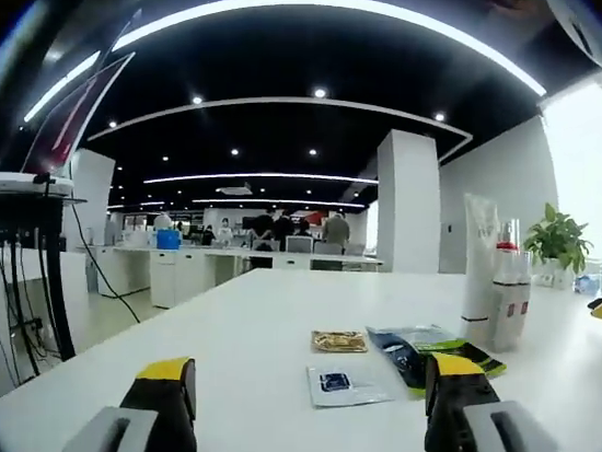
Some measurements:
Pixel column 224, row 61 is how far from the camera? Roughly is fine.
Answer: approx. 178 centimetres
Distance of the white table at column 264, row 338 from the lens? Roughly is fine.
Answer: approx. 25 centimetres
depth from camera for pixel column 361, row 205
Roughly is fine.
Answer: approx. 427 centimetres
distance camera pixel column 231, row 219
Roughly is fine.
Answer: approx. 427 centimetres
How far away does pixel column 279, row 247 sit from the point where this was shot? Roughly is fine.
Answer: approx. 351 centimetres
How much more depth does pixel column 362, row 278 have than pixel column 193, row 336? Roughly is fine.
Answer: approx. 58 centimetres
